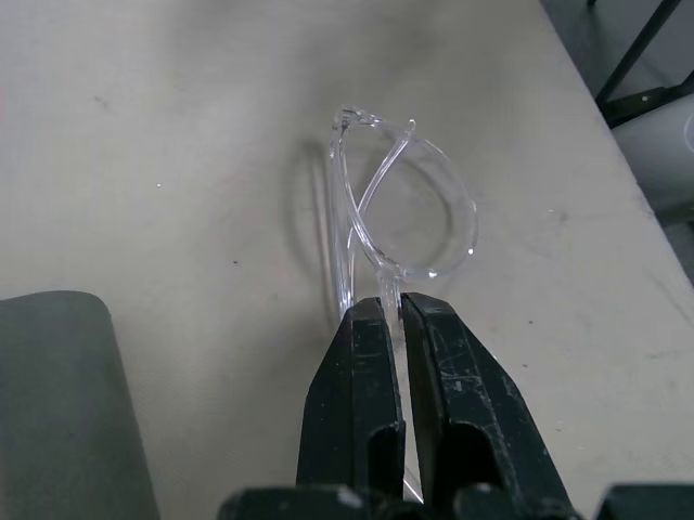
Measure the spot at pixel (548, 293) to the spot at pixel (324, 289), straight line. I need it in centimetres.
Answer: 7.0cm
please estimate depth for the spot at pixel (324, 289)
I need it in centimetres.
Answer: 13.0cm
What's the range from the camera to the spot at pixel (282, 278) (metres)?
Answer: 0.131m
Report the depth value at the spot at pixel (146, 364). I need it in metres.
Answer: 0.119m
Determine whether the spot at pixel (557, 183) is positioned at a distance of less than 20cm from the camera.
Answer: Yep
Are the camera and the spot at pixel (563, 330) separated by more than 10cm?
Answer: Yep
